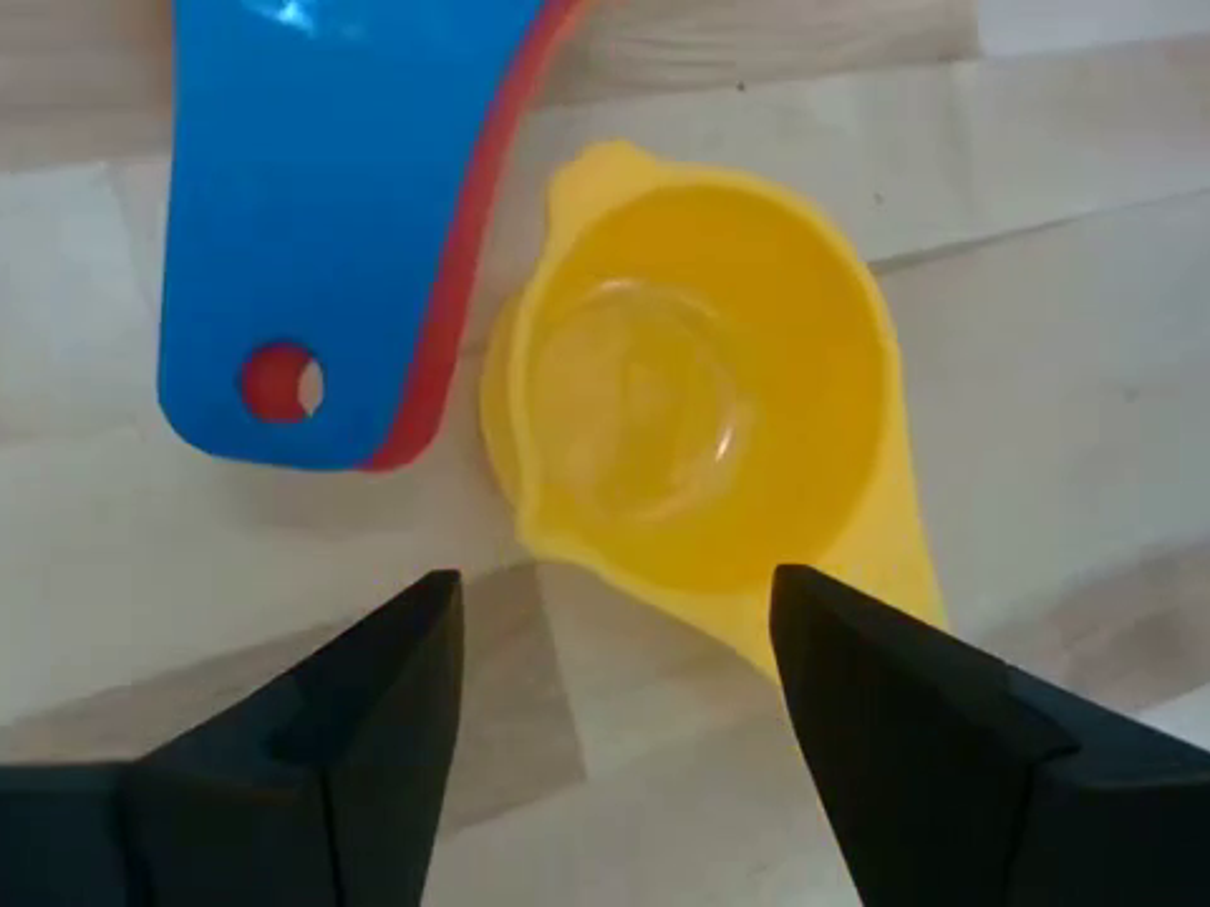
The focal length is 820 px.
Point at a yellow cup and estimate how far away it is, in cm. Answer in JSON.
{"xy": [699, 432], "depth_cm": 16.6}
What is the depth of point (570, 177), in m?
0.125
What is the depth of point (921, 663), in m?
0.075
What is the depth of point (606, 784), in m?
0.168
